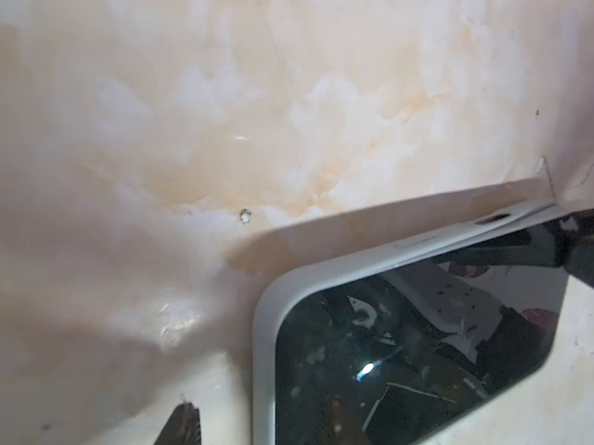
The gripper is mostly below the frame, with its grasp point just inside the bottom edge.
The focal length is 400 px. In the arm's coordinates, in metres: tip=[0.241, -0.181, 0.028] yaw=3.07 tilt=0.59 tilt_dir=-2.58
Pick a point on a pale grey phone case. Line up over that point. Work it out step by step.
Pale grey phone case: pixel (263, 330)
Where the gripper would land: (216, 384)
Offset right in the picture ≈ 0.009 m
Offset up in the picture ≈ 0.018 m
Picture right, in the arm's axes = (cos(yaw), sin(yaw)) = (cos(3.07), sin(3.07)) = (-0.997, 0.072)
Picture up, in the arm's axes = (-sin(yaw), cos(yaw)) = (-0.072, -0.997)
Move = offset right × picture right + offset up × picture up = 0.009 × (-0.997, 0.072) + 0.018 × (-0.072, -0.997) = (-0.010, -0.017) m
Goal = tip + move = (0.241, -0.181) + (-0.010, -0.017) = (0.231, -0.198) m
Distance to move = √((-0.010)² + (-0.017)²) = 0.01972 m
Lined up before moving (within 0.02 m)? 0.01972 < 0.02, so yes
